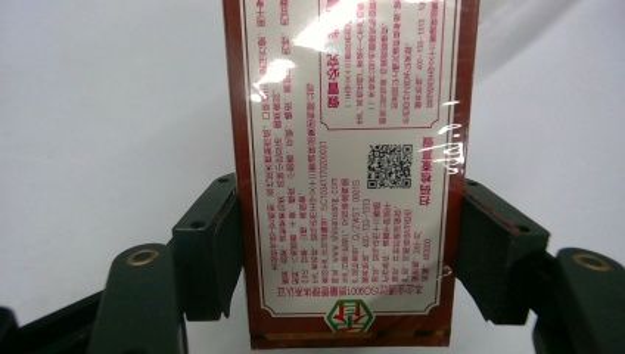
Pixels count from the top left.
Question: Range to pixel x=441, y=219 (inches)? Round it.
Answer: around 3 in

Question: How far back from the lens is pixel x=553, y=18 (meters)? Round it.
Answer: around 0.20 m

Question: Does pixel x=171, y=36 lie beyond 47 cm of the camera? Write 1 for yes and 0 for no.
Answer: 0

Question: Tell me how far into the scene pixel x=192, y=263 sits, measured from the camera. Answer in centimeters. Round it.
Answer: around 7 cm

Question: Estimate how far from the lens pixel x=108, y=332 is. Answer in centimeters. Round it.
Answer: around 5 cm

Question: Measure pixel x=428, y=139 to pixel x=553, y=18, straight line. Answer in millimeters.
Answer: around 198 mm

